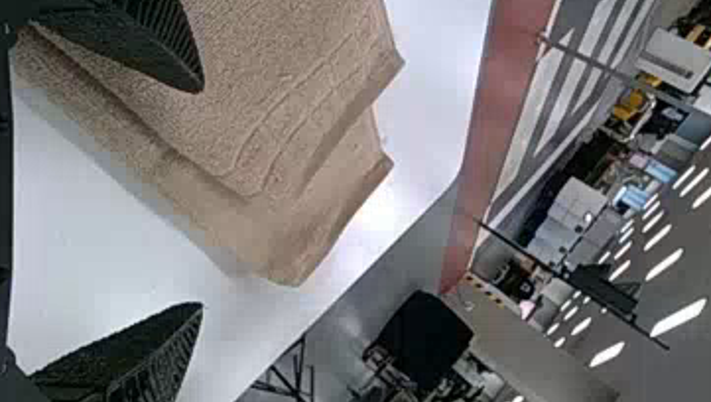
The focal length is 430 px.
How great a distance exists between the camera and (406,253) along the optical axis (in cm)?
377.6

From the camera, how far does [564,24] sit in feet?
10.858

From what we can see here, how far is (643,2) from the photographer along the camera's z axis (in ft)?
16.050

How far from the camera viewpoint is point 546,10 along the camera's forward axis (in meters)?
2.863

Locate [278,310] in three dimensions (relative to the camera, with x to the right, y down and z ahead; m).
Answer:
(-0.088, 0.127, 0.498)

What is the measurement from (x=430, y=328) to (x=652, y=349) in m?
3.340

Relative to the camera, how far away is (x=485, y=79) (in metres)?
2.756

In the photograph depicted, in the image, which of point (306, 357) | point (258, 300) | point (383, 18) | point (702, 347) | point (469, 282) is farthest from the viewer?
point (469, 282)

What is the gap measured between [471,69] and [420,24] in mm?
147

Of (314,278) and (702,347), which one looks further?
(702,347)

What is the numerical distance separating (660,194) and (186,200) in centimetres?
1149.7

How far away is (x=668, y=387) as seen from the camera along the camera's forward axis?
4578mm

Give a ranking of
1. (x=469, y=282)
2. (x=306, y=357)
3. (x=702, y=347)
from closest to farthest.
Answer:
(x=306, y=357)
(x=702, y=347)
(x=469, y=282)

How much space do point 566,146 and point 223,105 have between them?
7695 mm

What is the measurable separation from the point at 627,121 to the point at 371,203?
8861 millimetres

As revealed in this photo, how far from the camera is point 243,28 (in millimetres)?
245

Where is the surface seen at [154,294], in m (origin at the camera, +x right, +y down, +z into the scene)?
(-0.156, 0.073, 0.337)

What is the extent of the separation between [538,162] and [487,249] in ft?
5.875

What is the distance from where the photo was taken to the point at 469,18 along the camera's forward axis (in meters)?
0.418

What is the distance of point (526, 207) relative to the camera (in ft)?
25.870

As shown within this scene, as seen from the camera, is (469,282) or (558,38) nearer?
(558,38)

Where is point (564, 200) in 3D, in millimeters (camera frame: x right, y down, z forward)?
(3915, -19, 7826)

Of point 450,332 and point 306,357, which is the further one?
point 450,332
